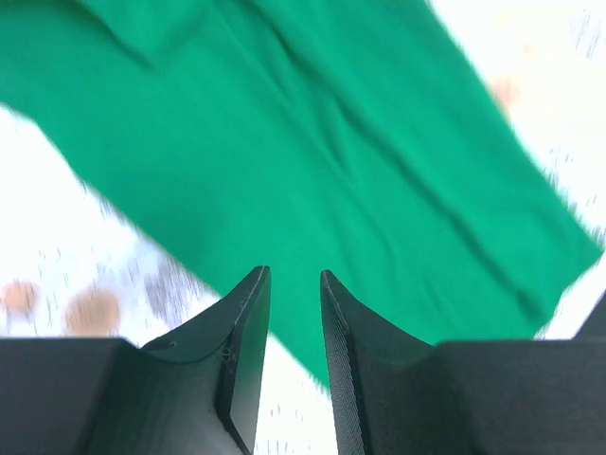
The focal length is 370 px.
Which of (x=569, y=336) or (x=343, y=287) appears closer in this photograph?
(x=343, y=287)

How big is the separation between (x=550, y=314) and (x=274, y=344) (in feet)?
0.882

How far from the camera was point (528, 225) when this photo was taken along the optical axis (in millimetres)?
316

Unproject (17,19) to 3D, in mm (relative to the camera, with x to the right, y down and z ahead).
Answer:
(-133, -101, 175)

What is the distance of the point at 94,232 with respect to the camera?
204 millimetres

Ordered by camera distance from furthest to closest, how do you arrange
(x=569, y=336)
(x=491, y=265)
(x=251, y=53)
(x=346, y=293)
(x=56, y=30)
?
(x=569, y=336)
(x=491, y=265)
(x=251, y=53)
(x=56, y=30)
(x=346, y=293)

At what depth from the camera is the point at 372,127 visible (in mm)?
249

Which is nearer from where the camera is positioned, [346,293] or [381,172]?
[346,293]

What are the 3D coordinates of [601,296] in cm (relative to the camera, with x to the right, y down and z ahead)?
(31.0, 6.6, 37.2)

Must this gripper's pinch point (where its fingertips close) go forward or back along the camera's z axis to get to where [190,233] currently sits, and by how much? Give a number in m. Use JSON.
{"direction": "forward", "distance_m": 0.069}

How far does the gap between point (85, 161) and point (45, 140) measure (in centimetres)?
2.1

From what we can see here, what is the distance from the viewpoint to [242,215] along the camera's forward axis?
228 millimetres

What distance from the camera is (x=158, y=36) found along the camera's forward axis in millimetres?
198

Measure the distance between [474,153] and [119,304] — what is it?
10.64 inches

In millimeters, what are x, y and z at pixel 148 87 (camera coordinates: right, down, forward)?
(-80, -78, 200)

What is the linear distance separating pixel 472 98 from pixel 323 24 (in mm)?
128

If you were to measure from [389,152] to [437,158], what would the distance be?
0.139 ft

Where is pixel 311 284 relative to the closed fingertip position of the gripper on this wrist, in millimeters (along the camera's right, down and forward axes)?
(12, 18, 102)

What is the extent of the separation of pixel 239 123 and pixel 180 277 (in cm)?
9.8

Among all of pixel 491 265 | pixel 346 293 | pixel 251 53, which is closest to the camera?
pixel 346 293

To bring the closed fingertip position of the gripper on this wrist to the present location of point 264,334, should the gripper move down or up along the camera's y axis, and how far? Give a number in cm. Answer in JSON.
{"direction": "down", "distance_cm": 1.9}

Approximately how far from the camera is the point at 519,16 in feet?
0.953

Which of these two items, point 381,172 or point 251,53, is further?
point 381,172

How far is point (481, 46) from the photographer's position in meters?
0.281

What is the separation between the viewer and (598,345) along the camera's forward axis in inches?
1.31

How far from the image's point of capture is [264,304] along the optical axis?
131 mm

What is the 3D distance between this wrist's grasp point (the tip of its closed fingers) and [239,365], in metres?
0.073
